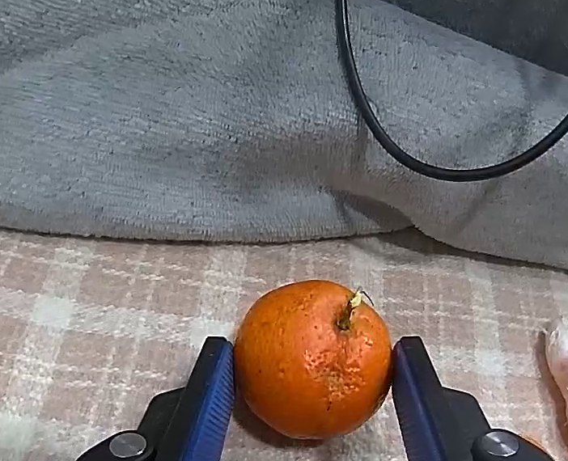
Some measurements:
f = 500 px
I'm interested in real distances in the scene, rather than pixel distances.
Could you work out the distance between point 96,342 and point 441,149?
12.0 centimetres
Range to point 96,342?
13.1 centimetres
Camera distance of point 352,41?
14.9 centimetres
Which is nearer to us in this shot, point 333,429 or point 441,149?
Point 333,429
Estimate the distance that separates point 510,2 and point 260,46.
10.0 centimetres
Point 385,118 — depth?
14.9 centimetres
